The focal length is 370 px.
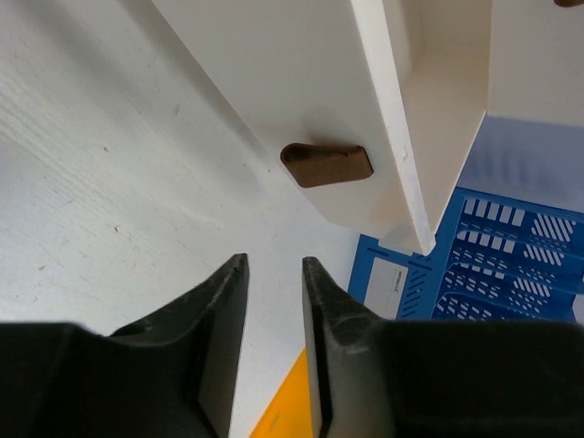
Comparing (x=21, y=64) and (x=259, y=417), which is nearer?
(x=21, y=64)

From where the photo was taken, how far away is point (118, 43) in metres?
0.19

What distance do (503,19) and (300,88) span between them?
0.14 m

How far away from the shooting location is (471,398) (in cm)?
3.0

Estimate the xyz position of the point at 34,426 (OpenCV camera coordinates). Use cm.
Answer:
(-2.2, 1.8, 3.1)

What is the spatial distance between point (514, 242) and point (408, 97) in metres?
0.50

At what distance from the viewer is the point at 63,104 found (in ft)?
0.57

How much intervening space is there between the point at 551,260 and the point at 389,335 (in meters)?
0.75

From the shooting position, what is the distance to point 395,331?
0.03 meters

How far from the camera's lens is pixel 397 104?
12.7 centimetres

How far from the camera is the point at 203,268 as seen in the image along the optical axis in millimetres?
288

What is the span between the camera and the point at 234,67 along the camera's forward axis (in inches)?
5.29

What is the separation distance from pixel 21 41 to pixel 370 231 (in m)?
0.21

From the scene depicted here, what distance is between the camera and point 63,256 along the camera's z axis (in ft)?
0.64

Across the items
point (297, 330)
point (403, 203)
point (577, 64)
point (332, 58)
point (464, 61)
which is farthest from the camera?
point (297, 330)

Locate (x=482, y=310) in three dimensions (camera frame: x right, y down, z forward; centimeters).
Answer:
(35.9, 17.2, 69.4)

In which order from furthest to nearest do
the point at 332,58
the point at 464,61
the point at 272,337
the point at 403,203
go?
the point at 272,337, the point at 464,61, the point at 403,203, the point at 332,58

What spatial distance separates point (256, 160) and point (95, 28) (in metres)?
0.15

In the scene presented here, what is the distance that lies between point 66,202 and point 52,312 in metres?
0.06

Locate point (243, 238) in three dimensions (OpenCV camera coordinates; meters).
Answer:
(-0.042, 0.017, 0.321)

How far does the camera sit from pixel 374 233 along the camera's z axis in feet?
0.81

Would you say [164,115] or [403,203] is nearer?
[403,203]

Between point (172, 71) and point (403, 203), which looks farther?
point (172, 71)
